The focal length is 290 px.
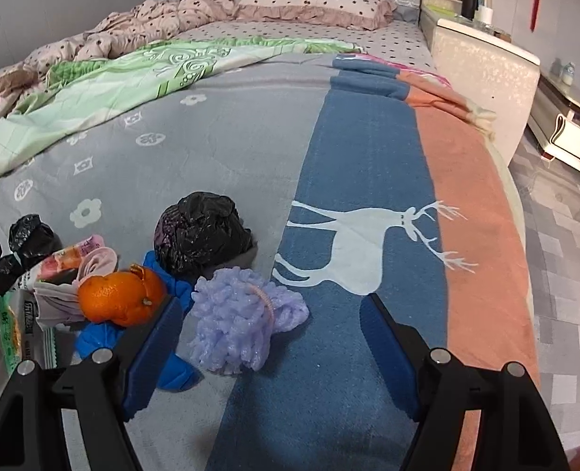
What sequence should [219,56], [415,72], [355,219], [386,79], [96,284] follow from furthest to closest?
[219,56], [415,72], [386,79], [355,219], [96,284]

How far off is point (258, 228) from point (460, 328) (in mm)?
177

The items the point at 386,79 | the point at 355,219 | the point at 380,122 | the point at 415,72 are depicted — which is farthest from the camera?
the point at 415,72

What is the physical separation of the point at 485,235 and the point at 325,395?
19.4 centimetres

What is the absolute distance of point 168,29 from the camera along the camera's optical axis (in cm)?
102.6

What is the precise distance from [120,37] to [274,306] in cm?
128.2

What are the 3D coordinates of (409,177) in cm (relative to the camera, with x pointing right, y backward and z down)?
(11.8, -26.2, -5.6)

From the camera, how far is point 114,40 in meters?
0.797

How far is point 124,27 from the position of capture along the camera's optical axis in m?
1.079

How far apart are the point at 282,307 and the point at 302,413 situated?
6.5 centimetres

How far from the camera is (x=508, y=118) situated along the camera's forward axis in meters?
0.793

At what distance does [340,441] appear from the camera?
130 millimetres

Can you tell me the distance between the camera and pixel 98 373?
5.9 centimetres

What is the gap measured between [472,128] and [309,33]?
94.8 centimetres

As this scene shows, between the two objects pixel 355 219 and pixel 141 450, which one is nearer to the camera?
pixel 141 450

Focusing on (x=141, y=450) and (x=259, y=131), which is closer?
(x=141, y=450)

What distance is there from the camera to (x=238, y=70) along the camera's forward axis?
0.502 metres

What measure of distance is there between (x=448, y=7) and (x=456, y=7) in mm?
52

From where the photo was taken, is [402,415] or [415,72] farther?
[415,72]

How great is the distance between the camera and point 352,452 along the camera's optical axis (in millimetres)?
125

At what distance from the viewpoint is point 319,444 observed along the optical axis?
13.0 cm

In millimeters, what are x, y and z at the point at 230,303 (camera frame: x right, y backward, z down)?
(-31, -146, 36)

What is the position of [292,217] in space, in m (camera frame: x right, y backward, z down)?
(0.002, -0.243, -0.015)
